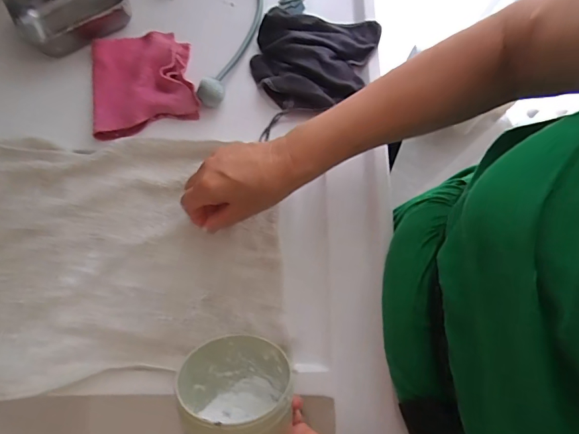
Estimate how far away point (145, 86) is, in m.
0.482
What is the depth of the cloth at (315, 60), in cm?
49.4
